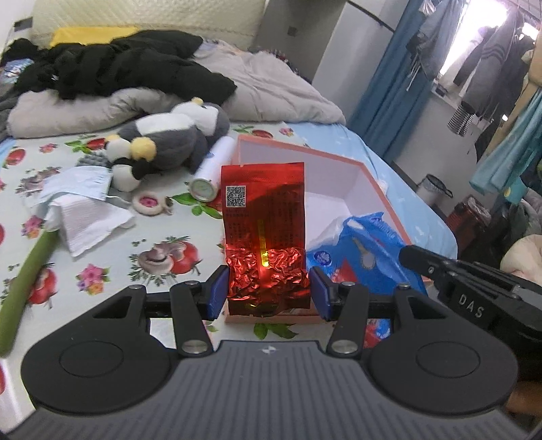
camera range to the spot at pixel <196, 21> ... 141.1 centimetres
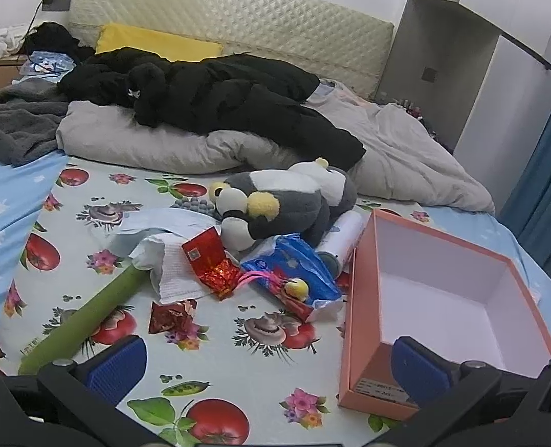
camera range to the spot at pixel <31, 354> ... 33.8 centimetres
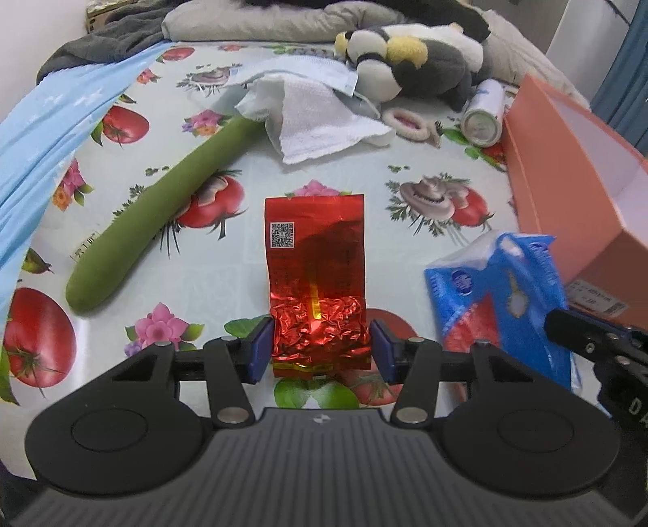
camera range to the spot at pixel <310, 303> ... 15.3 centimetres
